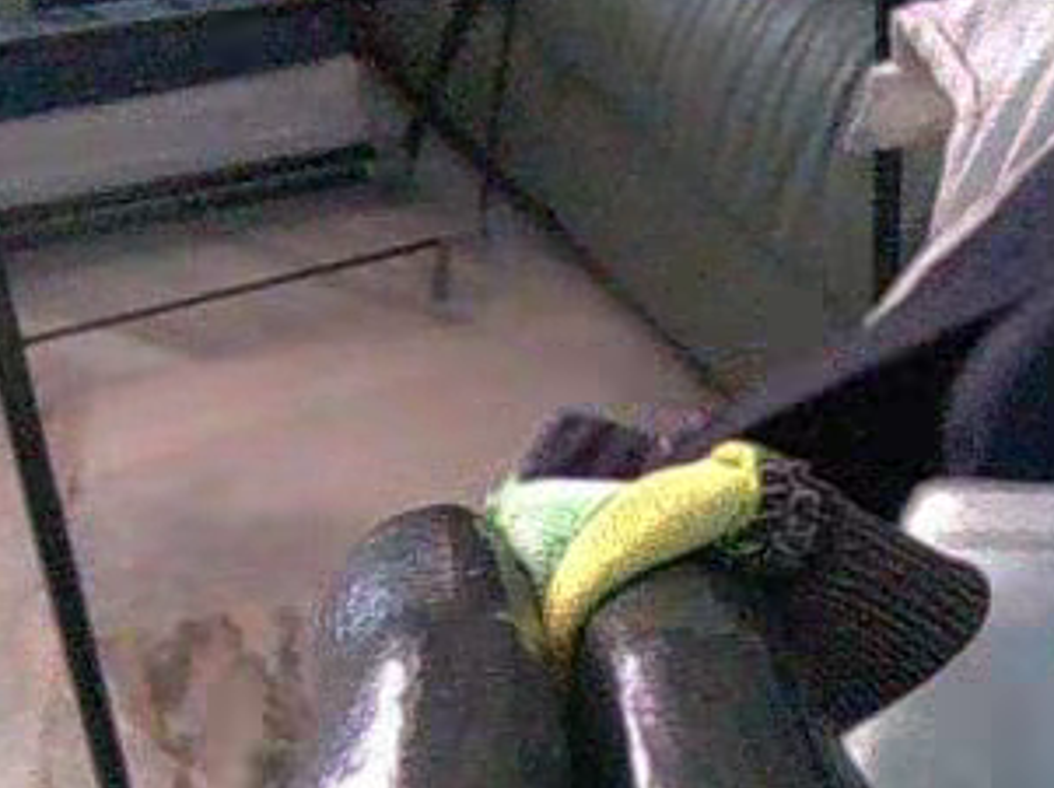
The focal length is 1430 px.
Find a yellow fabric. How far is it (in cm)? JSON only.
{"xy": [677, 513], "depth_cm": 8.1}
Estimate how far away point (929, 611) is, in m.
0.092
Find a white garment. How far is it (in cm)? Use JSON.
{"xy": [1010, 57], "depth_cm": 30.2}
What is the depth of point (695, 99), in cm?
108.0
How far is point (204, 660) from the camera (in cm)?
102.0
